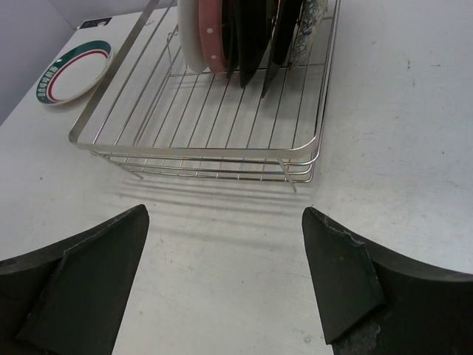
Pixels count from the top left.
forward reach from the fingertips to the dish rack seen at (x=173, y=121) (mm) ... 302
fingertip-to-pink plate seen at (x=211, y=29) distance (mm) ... 298
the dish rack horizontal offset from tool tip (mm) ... left 102
